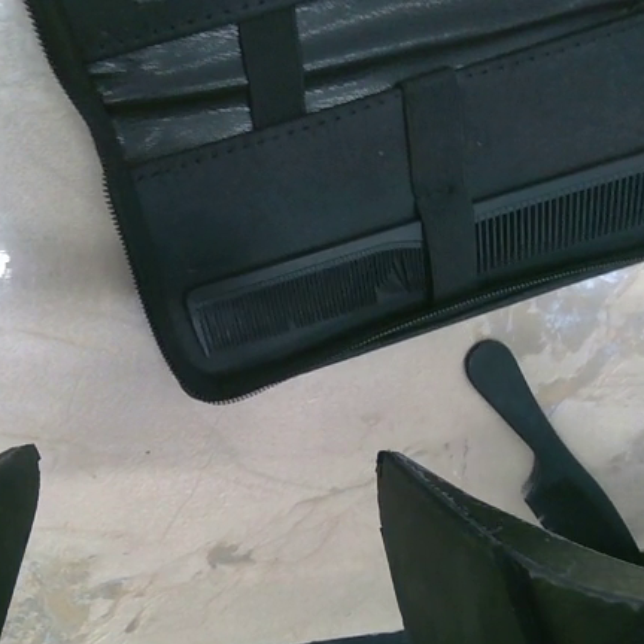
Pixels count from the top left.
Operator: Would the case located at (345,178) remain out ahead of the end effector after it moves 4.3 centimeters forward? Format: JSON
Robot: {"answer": true}
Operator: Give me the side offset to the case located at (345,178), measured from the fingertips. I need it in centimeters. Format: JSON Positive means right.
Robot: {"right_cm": 4.5}
